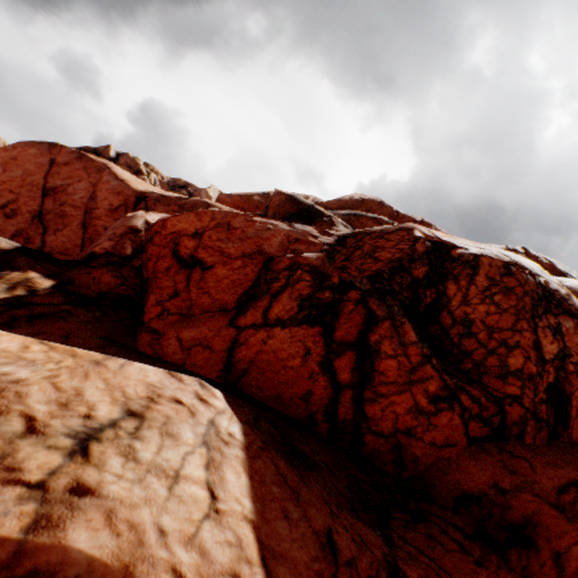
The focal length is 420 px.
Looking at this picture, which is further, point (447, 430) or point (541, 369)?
point (541, 369)

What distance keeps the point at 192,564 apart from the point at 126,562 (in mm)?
810

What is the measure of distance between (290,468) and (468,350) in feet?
25.2

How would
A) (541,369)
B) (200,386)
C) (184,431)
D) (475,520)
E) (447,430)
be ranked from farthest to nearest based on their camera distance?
(541,369), (447,430), (475,520), (200,386), (184,431)

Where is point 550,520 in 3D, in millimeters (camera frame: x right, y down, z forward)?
(5983, 5270, 9102)

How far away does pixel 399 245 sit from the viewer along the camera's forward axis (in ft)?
46.7

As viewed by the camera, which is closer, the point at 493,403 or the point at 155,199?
the point at 493,403

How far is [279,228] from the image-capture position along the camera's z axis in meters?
15.5

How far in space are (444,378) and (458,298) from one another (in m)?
2.98

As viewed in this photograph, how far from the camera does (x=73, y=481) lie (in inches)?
203

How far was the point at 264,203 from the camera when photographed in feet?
117

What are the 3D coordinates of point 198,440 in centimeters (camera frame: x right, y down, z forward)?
(-134, 231, 666)

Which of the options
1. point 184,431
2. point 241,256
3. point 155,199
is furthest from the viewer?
point 155,199

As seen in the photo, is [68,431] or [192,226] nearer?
[68,431]

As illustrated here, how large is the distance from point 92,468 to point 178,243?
10.9 meters

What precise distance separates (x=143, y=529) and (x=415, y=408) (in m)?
8.32

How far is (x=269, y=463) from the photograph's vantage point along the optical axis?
7253 millimetres

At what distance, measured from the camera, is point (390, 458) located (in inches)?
451

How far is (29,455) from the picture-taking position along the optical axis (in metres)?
5.25

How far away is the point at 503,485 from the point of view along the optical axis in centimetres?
1024

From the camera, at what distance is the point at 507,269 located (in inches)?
528

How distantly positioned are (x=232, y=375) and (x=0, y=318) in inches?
265

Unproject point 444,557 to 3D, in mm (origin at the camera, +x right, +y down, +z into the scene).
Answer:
(3233, 5522, 8467)
